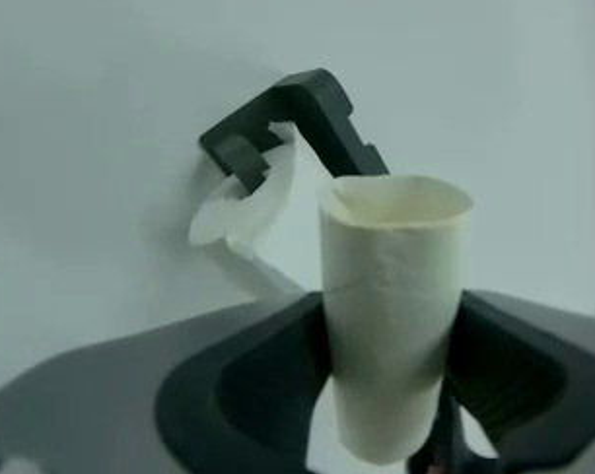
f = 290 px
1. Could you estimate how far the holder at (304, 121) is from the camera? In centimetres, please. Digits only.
19.3
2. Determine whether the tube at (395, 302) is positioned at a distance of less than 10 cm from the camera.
yes
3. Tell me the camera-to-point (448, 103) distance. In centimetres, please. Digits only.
28.4
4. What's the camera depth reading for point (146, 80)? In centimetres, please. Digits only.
20.4
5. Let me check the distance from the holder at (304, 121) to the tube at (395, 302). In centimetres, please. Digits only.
15.4
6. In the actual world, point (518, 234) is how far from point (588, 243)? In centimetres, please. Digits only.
55.0
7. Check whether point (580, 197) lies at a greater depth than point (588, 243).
no
